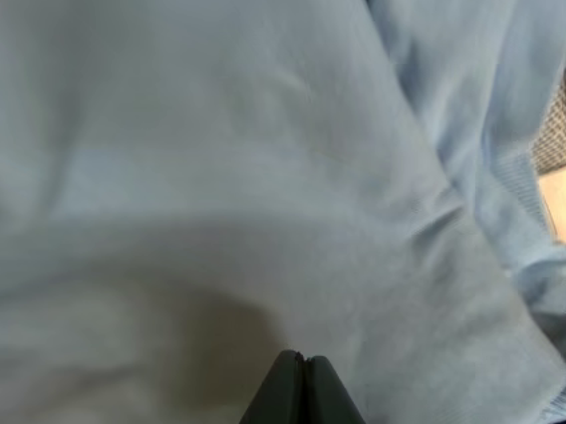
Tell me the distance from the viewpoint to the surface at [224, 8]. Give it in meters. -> 0.108
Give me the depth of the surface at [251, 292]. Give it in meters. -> 0.111
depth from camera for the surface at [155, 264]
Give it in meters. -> 0.110
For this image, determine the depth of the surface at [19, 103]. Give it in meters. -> 0.106
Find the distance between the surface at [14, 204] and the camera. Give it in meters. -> 0.107
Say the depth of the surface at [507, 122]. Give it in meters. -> 0.126
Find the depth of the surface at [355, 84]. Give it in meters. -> 0.111
